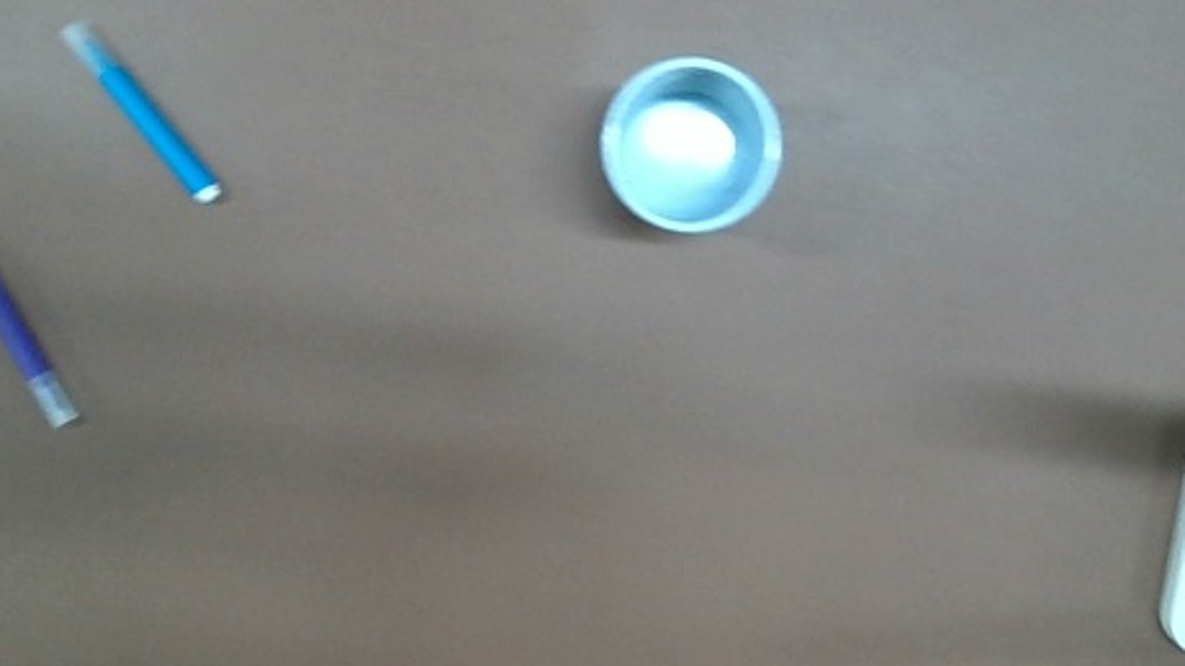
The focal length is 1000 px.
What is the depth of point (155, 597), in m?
0.670
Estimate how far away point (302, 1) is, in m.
0.605
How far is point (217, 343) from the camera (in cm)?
64.0
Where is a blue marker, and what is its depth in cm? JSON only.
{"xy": [88, 47], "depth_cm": 61.0}
